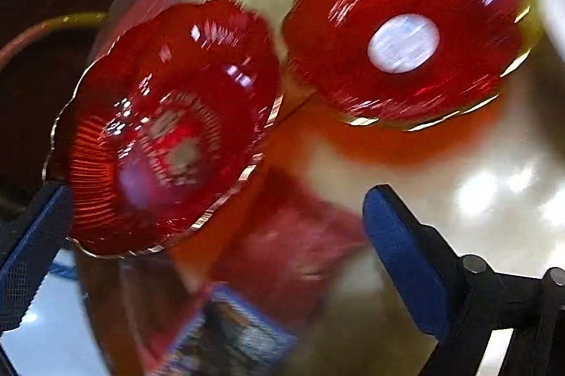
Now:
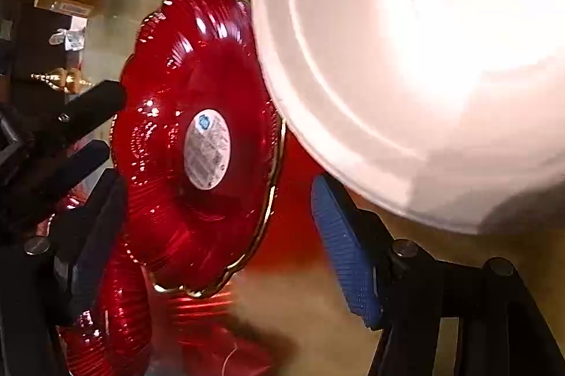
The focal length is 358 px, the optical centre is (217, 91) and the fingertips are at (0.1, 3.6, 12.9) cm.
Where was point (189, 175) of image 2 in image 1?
[378, 50]
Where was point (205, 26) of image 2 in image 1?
out of view
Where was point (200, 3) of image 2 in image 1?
out of view
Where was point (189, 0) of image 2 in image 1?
out of view
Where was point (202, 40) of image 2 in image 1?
out of view
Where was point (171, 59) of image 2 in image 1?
out of view
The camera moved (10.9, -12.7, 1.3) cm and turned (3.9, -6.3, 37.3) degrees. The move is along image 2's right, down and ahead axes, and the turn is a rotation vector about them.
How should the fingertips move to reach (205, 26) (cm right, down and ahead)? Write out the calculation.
In image 1: out of view, so can't triangulate
Depth by eye ~ 18.0 cm
Right of the camera = (x - centre x) * depth / focal length = (205 - 217) * 18.0 / 358 = -0.6 cm
Down from the camera = (y - centre y) * depth / focal length = (26 - 91) * 18.0 / 358 = -3.3 cm
From the fingertips = (right, down, depth) - fingertips = (-0.6, -3.3, 18.0) - (0.1, 3.6, 12.9) = (-0.7, -6.9, 5.1) cm
Would closing now pinch that exact spot? no
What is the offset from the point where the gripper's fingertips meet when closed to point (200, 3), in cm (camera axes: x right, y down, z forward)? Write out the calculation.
In image 1: out of view, so can't triangulate
Depth by eye ~ 17.5 cm
Right of the camera = (x - centre x) * depth / focal length = (200 - 217) * 17.5 / 358 = -0.8 cm
Down from the camera = (y - centre y) * depth / focal length = (3 - 91) * 17.5 / 358 = -4.3 cm
From the fingertips = (right, down, depth) - fingertips = (-0.8, -4.3, 17.5) - (0.1, 3.6, 12.9) = (-0.9, -7.9, 4.6) cm
Would closing now pinch that exact spot? no
